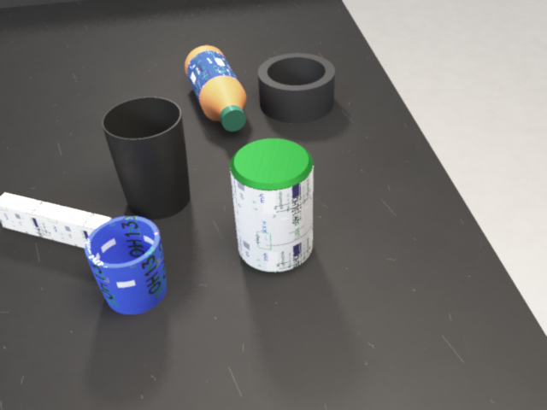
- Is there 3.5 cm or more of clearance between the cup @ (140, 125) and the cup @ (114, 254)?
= Yes.
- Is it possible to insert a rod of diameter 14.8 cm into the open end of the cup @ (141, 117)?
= No.
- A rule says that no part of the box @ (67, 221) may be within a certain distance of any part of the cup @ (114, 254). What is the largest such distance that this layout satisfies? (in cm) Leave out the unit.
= 3.1
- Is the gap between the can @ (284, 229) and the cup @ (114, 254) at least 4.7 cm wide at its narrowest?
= Yes.
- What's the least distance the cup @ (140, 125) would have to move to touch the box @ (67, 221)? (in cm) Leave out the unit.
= 3.8
